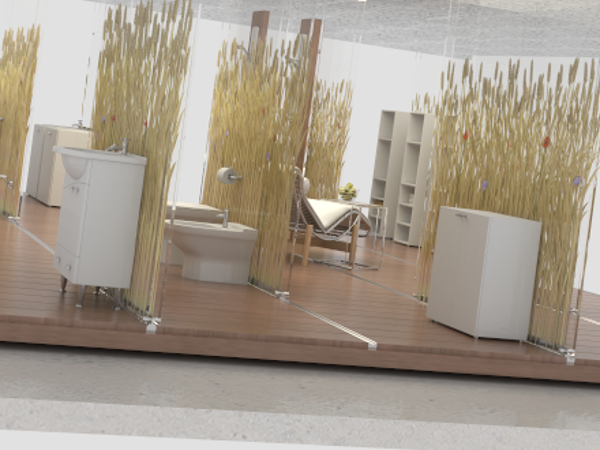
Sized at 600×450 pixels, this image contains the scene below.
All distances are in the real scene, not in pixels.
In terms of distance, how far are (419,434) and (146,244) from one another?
65.6 inches

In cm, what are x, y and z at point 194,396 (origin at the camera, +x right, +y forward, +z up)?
(-48, 552, -77)

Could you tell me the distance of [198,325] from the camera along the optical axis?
6.41 metres

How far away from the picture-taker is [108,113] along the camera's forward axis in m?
7.31

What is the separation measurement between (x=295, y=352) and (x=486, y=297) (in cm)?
145

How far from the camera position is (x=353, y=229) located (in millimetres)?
10779

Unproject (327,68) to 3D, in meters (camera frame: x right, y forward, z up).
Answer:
(0.31, 13.64, 1.76)

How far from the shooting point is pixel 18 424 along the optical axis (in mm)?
4991

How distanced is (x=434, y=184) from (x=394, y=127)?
17.8 feet

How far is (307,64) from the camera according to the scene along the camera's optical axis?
777cm

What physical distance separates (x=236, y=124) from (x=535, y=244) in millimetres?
2491

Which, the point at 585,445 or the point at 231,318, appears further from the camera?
the point at 231,318

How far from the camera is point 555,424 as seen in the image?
6.09 meters

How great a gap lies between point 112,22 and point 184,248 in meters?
1.65

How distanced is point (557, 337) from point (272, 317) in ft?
5.39

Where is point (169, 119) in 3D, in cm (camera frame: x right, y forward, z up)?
(-66, 610, 53)

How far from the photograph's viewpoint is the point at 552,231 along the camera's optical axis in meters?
7.34

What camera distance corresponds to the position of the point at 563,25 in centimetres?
740

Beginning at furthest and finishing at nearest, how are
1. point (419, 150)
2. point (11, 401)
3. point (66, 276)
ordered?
point (419, 150) > point (66, 276) > point (11, 401)

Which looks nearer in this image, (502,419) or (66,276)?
(502,419)

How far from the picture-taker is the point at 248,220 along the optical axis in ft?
27.7

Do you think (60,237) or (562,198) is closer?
(60,237)

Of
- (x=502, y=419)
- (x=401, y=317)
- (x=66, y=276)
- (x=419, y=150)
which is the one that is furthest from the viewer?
(x=419, y=150)
